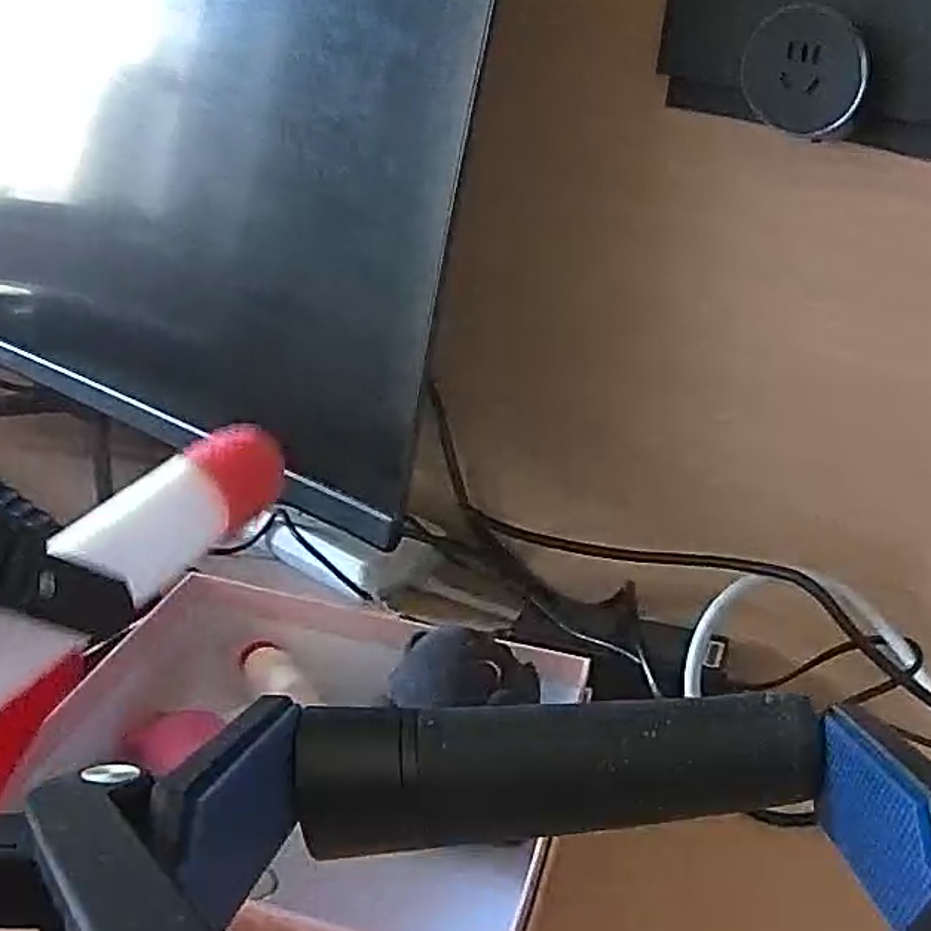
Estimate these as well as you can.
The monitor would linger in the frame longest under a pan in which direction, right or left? left
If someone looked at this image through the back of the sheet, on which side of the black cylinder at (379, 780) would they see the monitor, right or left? right
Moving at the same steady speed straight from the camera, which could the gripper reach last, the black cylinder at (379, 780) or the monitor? the monitor
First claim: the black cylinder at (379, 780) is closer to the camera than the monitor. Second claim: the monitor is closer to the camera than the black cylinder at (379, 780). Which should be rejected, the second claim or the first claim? the second claim
